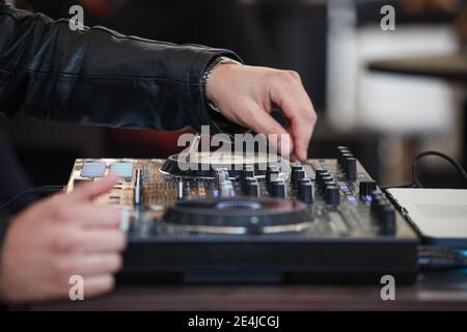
Measured from the camera, the dj controller @ (254, 218) is 4.5ft away.
